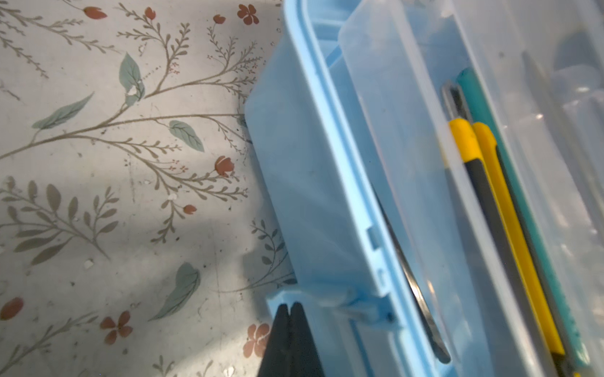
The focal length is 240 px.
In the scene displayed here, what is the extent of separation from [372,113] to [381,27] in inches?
1.12

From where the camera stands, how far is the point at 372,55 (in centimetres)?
9.3

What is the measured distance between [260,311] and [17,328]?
0.336ft

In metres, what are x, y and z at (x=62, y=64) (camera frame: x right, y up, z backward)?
(-0.122, 0.059, -0.115)

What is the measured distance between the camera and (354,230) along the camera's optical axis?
0.08 m

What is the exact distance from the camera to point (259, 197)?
151 mm

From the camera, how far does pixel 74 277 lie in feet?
0.34

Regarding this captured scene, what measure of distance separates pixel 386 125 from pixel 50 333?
16.0cm

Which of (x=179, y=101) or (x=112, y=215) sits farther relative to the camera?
(x=179, y=101)

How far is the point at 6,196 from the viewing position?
9.8 centimetres

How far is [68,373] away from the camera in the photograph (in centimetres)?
9.9

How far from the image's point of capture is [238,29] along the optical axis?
0.545 feet

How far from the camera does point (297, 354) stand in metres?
0.07

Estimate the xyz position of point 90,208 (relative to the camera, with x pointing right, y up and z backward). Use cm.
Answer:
(-10.1, -0.9, -11.1)

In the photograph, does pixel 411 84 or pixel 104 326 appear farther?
pixel 104 326

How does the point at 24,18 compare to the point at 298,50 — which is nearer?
the point at 298,50

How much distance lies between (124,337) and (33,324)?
0.03m
